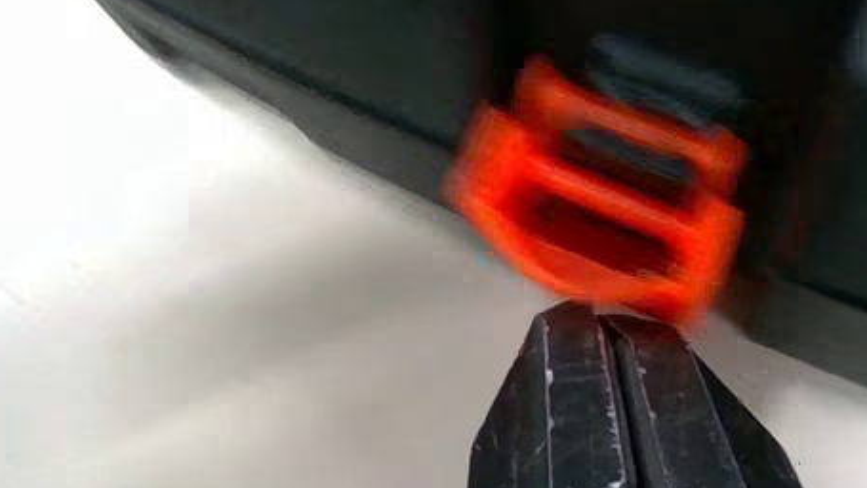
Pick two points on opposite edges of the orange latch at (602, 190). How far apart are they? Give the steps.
True size ≈ 2.1 cm
Edge pixels: (563, 291), (634, 108)
Size in pixels = √((634 - 563)² + (291 - 108)²) = 196 px
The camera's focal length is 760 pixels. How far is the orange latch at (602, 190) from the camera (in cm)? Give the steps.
Distance = focal length · true size / size in pixels = 760 · 2.1 / 196 = 8.1 cm
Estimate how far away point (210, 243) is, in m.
0.123
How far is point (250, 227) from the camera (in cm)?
12.4
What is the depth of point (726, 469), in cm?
6.5
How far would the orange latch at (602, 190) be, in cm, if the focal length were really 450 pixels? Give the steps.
Distance = focal length · true size / size in pixels = 450 · 2.1 / 196 = 4.8 cm
